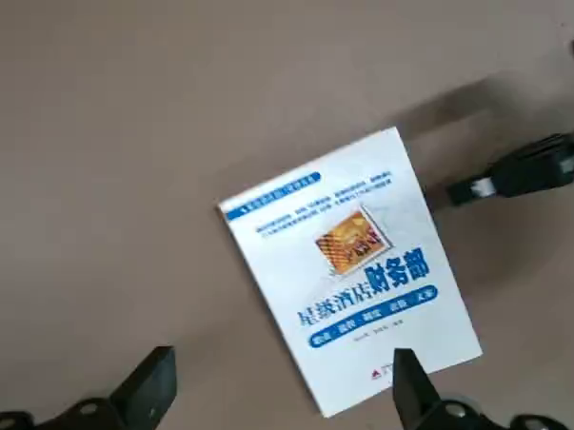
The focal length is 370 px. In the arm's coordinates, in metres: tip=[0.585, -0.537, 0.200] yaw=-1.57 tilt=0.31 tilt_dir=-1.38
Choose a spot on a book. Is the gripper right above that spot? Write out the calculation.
Book: pixel (358, 258)
Going straight down, the gripper lands at: (237, 273)
Offset right in the picture: about 0.110 m
Offset up in the picture: about 0.014 m
Picture right, in the arm's axes = (cos(yaw), sin(yaw)) = (cos(-1.57), sin(-1.57)) = (0.001, -1.000)
Picture up, in the arm's axes = (-sin(yaw), cos(yaw)) = (1.000, 0.001)
Move = offset right * picture right + offset up * picture up = 0.110 * (0.001, -1.000) + 0.014 * (1.000, 0.001) = (0.014, -0.110) m
Goal = tip + move = (0.585, -0.537) + (0.014, -0.110) = (0.599, -0.647) m
Length of the move = sqrt(0.014^2 + (-0.110)^2) = 0.111 m
Lined up (within 0.02 m)? 0.111 >= 0.02, so no
